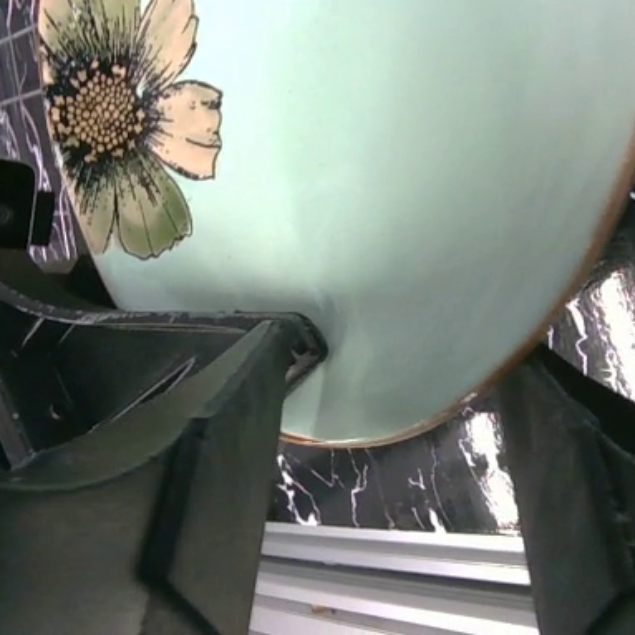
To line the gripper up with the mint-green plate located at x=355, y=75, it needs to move 8 mm to the left.
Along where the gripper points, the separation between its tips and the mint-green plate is 44 mm.
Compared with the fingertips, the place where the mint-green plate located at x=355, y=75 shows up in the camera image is higher.
